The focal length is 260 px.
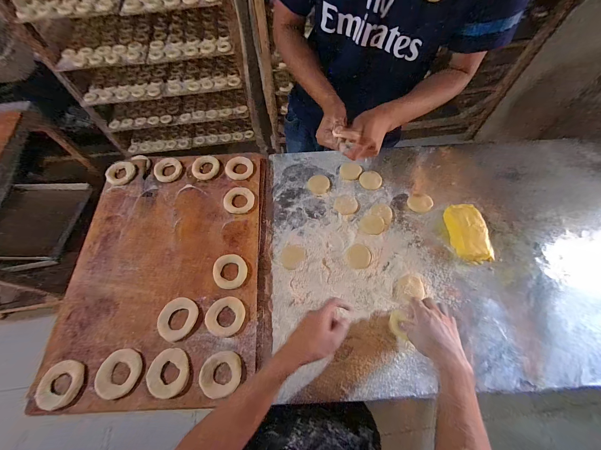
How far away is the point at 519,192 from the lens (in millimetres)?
686

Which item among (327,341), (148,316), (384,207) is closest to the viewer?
(327,341)

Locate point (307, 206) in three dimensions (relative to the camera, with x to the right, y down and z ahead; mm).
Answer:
(21, -52, 704)

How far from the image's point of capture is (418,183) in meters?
0.72

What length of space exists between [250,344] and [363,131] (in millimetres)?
486

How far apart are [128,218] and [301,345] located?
1.789 feet

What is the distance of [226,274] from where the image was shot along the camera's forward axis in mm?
580

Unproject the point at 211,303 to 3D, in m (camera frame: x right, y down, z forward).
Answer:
(-0.191, 0.170, 0.552)

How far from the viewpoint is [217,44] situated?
1.26 m

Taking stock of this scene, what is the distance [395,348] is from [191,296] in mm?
449

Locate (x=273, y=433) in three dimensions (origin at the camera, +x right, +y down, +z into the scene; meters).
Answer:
(-0.043, 0.329, 0.404)

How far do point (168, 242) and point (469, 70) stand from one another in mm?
837

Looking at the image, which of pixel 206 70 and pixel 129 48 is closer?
pixel 129 48

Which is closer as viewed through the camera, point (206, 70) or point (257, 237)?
point (257, 237)

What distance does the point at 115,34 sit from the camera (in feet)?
4.51

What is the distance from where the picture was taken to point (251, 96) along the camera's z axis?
1536mm

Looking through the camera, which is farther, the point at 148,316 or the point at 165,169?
the point at 165,169

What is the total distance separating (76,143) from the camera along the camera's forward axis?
1680 millimetres

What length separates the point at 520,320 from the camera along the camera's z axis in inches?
21.44

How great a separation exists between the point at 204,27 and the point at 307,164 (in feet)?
3.80

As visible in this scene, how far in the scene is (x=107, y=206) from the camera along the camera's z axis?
0.67 m

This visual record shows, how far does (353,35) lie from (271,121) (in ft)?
3.65

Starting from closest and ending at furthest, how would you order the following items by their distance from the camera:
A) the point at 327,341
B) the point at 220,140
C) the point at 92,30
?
the point at 327,341 → the point at 92,30 → the point at 220,140
